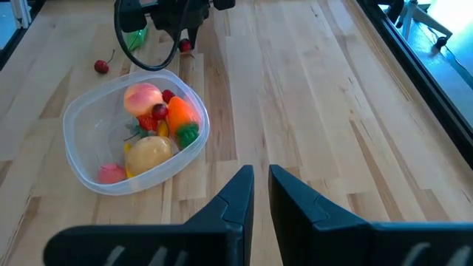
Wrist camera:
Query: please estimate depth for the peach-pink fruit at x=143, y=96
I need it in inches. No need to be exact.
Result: 13 in
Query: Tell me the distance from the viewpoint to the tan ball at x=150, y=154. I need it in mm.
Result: 285 mm
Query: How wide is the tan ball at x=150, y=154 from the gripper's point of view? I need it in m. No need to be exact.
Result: 0.04 m
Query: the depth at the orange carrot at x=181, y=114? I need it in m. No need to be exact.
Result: 0.33 m
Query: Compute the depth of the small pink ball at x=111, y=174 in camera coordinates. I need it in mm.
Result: 287 mm
